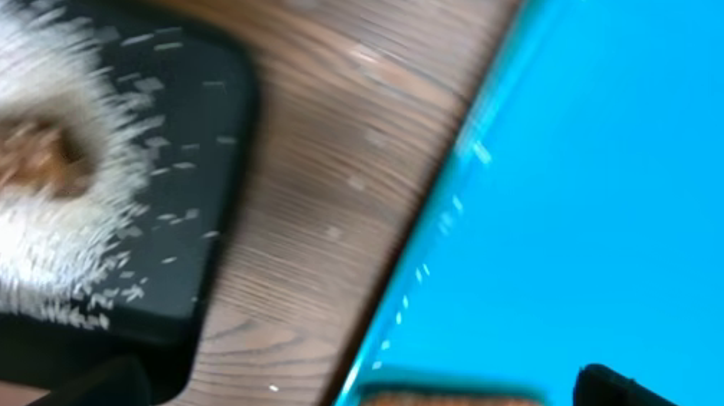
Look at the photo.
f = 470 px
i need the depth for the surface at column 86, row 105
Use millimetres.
214 mm.
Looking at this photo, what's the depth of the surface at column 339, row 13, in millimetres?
217 mm.
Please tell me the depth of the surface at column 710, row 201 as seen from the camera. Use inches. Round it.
11 in.
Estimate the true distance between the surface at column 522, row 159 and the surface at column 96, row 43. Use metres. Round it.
0.21 m.
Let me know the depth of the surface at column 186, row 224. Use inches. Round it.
9 in.
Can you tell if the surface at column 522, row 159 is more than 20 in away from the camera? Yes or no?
No.
